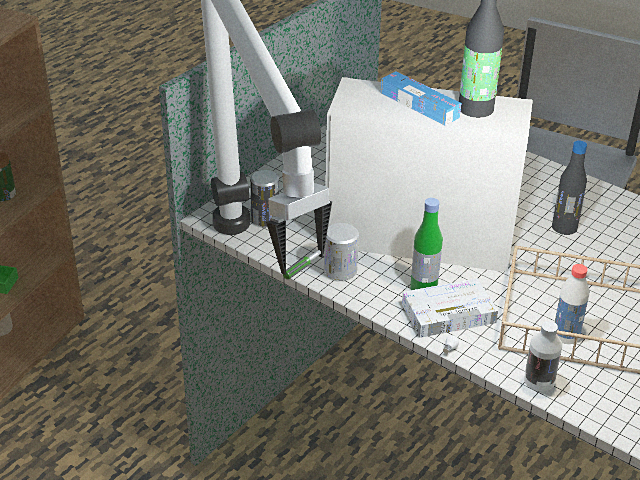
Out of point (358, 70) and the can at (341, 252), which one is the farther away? point (358, 70)
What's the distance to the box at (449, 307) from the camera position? 2.28 m
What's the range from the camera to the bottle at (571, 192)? 2.47 m
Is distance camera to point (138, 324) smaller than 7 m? yes
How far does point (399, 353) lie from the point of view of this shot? 3.46 m
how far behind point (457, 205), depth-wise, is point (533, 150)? 1.22 m
